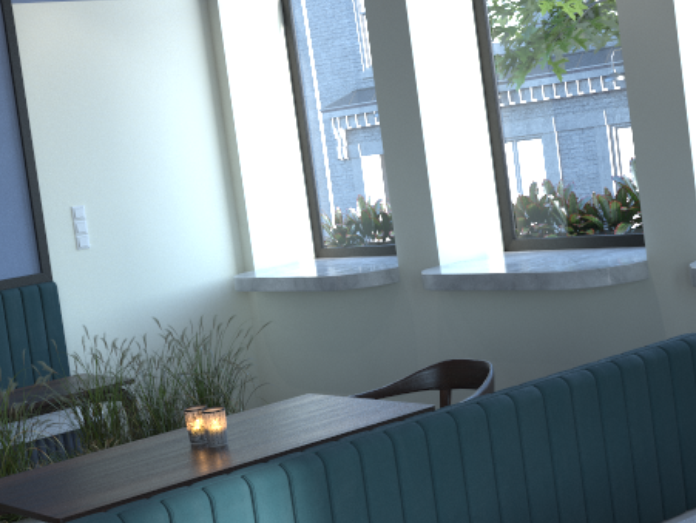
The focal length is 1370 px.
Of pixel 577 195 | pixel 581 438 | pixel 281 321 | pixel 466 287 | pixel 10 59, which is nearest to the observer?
pixel 581 438

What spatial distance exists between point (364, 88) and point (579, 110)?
5.24 ft

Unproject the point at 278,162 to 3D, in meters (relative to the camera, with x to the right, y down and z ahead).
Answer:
(-0.43, -0.61, 8.37)

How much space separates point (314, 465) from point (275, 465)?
95 mm

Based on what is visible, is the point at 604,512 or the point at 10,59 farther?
the point at 10,59

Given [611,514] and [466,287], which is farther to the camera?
[466,287]

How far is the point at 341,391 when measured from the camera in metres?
7.77

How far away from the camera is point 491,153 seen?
725 cm

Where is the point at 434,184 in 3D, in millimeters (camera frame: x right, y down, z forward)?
(438, -393, 6987)

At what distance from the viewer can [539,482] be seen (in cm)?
371

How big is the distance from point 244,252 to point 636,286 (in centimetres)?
292

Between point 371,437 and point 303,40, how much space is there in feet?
17.3

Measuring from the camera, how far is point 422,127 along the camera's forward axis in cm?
694

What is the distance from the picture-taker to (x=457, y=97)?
23.3 ft

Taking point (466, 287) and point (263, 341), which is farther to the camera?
point (263, 341)

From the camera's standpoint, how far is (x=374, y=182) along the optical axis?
8.04 metres

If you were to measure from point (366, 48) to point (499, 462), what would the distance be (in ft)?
15.3

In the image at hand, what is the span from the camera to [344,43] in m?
8.05

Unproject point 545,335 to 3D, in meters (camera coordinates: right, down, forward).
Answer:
(0.93, 0.35, 6.52)

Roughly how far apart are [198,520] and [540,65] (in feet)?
14.5

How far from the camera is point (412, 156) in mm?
7027

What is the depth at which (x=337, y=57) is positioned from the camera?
8121 mm

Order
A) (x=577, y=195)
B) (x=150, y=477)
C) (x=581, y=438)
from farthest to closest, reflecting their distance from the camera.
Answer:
(x=577, y=195)
(x=150, y=477)
(x=581, y=438)
